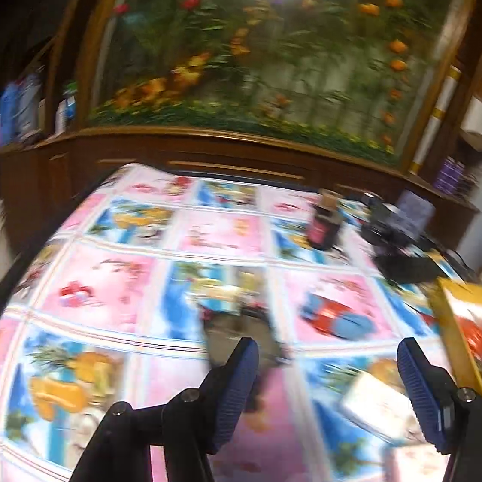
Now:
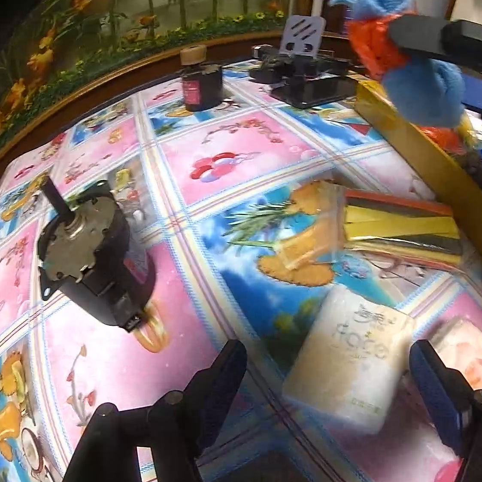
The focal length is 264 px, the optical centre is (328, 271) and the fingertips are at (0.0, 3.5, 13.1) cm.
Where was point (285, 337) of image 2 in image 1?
[344, 455]
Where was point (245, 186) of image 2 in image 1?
[341, 347]
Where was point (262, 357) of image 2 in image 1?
[329, 462]
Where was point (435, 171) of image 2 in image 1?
[462, 373]
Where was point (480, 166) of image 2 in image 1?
out of view
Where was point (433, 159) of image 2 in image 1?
[465, 363]
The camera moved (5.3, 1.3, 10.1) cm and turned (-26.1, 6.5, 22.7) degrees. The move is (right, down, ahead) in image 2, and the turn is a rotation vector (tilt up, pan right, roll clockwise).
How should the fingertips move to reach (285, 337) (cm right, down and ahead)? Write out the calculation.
Match in image 1: (344, 455)
Lens distortion: too large to triangulate
Depth by eye ≈ 13.7 cm
Right of the camera = (x − centre x) × depth ÷ focal length = (285 − 328) × 13.7 ÷ 264 = -2.2 cm
Down from the camera = (y − centre y) × depth ÷ focal length = (337 − 271) × 13.7 ÷ 264 = 3.4 cm
From the fingertips = (right, down, depth) − fingertips = (-2.2, 3.4, 13.7) − (0.0, 3.5, 13.1) = (-2.2, -0.1, 0.6) cm
Between the fingers? maybe
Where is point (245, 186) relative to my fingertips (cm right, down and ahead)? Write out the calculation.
Match in image 1: (341, 347)
Lens distortion: too large to triangulate
Depth by eye ≈ 19.4 cm
Right of the camera ≈ -6.6 cm
Down from the camera ≈ -6.7 cm
From the fingertips = (right, down, depth) − fingertips = (-6.6, -6.7, 19.4) − (0.0, 3.5, 13.1) = (-6.6, -10.2, 6.3) cm
Between the fingers? no
